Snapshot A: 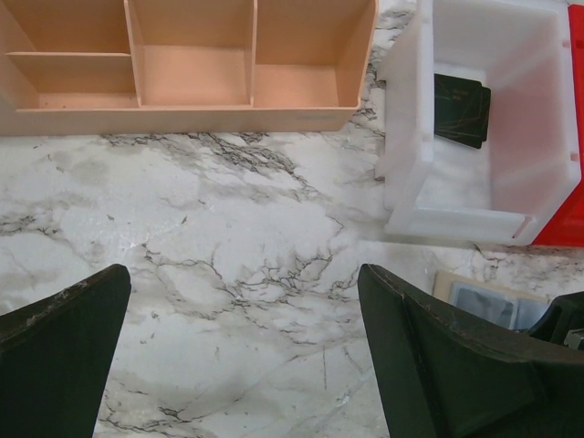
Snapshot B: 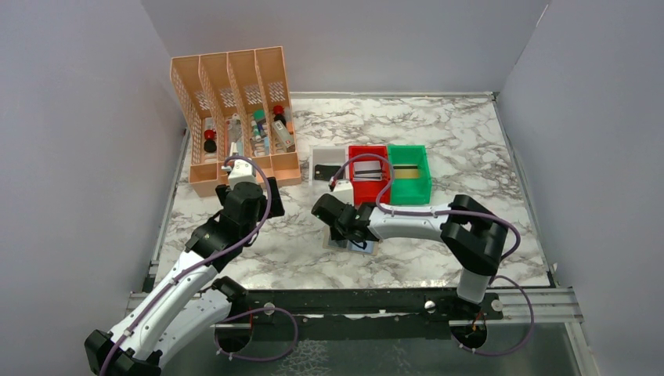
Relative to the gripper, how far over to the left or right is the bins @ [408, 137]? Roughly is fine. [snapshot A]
4 in to the right.

